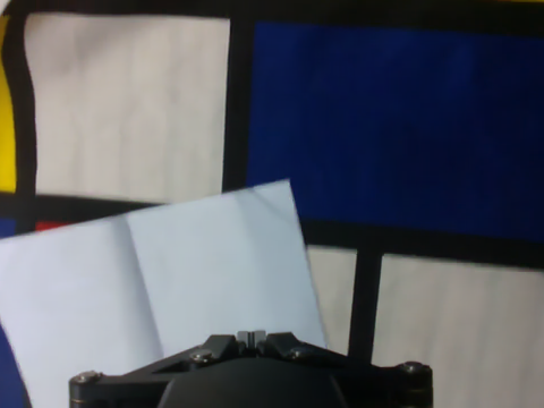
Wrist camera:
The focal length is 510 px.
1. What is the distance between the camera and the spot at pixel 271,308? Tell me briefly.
The spot at pixel 271,308 is at a depth of 449 mm.
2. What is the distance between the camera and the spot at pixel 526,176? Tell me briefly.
The spot at pixel 526,176 is at a depth of 406 mm.
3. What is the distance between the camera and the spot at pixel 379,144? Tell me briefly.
The spot at pixel 379,144 is at a depth of 412 mm.
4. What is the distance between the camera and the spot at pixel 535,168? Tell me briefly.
The spot at pixel 535,168 is at a depth of 404 mm.
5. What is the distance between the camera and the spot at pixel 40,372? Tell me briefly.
The spot at pixel 40,372 is at a depth of 483 mm.
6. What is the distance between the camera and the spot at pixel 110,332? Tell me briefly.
The spot at pixel 110,332 is at a depth of 467 mm.
